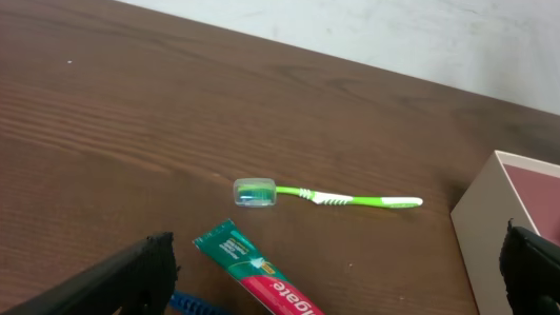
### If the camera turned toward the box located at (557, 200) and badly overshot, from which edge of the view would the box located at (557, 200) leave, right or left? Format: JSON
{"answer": "left"}

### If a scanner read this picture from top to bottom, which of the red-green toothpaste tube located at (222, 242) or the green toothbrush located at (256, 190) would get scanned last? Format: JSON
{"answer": "the red-green toothpaste tube"}

